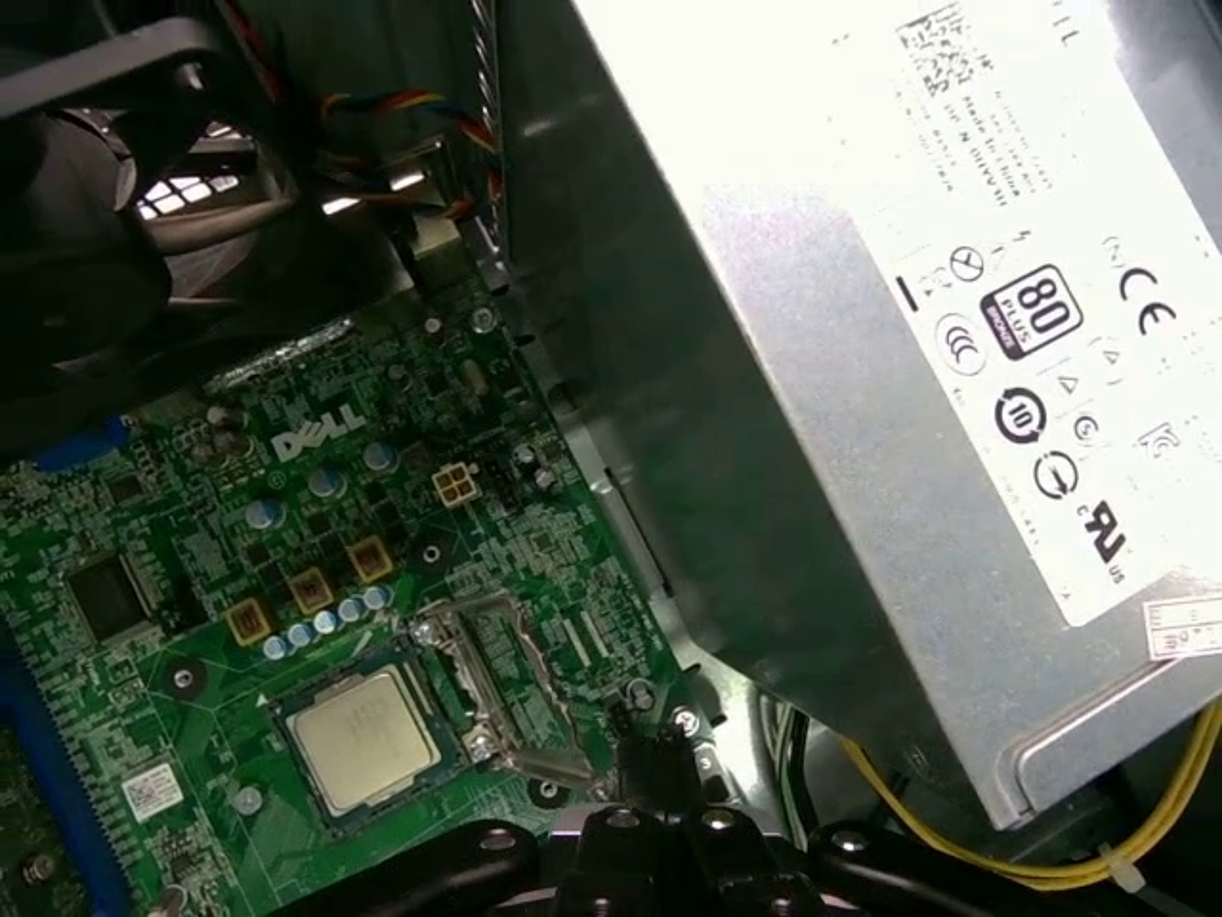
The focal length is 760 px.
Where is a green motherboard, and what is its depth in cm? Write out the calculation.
Location: (329, 621)
Edge pixels: (63, 741), (596, 506)
Size in the image = √((596 − 63)² + (741 − 506)²) = 583 px
Physical size ≈ 15.9 cm
Distance from the camera = focal length × physical size ÷ size in the image = 760 × 15.9 ÷ 583 = 20.7 cm
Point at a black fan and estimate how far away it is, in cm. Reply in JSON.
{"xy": [125, 306], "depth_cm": 12.8}
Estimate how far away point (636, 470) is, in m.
0.193
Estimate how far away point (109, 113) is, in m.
0.095
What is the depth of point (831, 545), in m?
0.093
